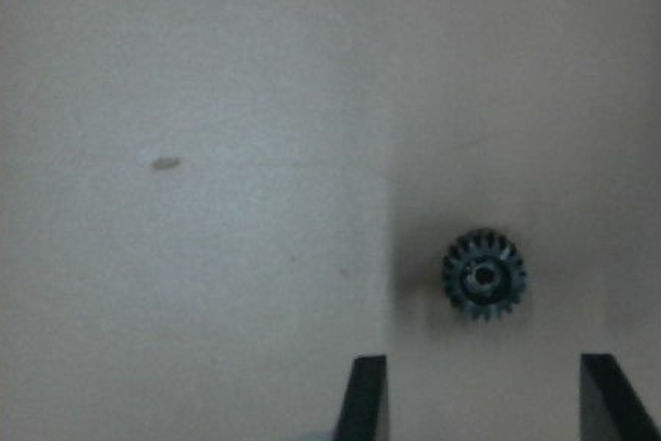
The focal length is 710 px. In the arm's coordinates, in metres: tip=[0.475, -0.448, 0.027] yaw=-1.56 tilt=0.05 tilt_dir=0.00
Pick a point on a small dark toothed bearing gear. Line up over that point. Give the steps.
Small dark toothed bearing gear: at (482, 273)
Going straight down, the gripper lands at: (474, 347)
Error right in the picture ≈ 0.002 m
Error up in the picture ≈ 0.023 m
Picture right, in the arm's axes = (cos(yaw), sin(yaw)) = (cos(-1.56), sin(-1.56)) = (0.011, -1.000)
Picture up, in the arm's axes = (-sin(yaw), cos(yaw)) = (1.000, 0.011)
Move = error right × picture right + error up × picture up = 0.002 × (0.011, -1.000) + 0.023 × (1.000, 0.011) = (0.023, -0.002) m
Target = tip + move = (0.475, -0.448) + (0.023, -0.002) = (0.498, -0.450) m
Length of the move = √(0.023² + (-0.002)²) = 0.023 m
Lined up already (within 0.02 m)? 0.023 ≥ 0.02, so no
